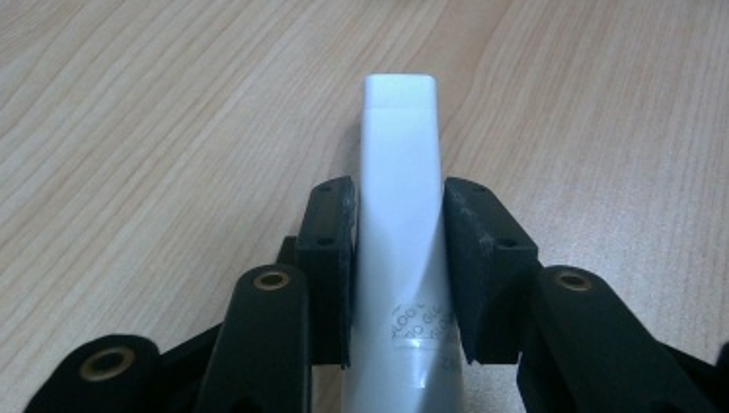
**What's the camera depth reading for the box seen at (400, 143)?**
4 inches

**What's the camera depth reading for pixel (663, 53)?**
6 inches

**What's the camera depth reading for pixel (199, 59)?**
6 inches

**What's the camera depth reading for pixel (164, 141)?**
5 inches

